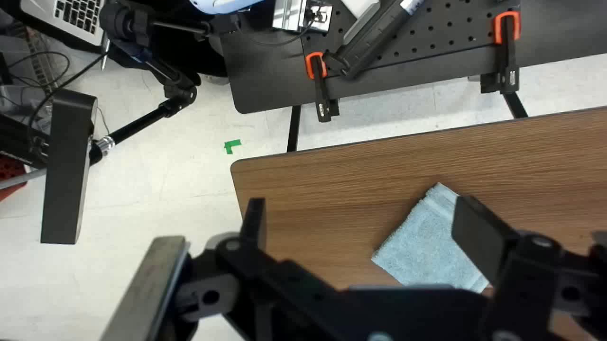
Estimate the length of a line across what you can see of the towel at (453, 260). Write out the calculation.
Real span ≈ 17.8 cm
Edge pixels: (405, 219), (484, 287)
Span in pixels = sqrt((484 - 405)^2 + (287 - 219)^2) = 104 px
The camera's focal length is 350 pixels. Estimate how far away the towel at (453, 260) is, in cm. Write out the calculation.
Depth = focal length * real span / span in pixels = 350 * 17.8 / 104 = 59.9 cm
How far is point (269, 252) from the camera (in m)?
0.691
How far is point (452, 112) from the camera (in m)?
1.266
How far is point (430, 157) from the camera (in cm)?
57.3
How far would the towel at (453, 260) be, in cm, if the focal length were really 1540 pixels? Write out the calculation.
Depth = focal length * real span / span in pixels = 1540 * 17.8 / 104 = 263.6 cm
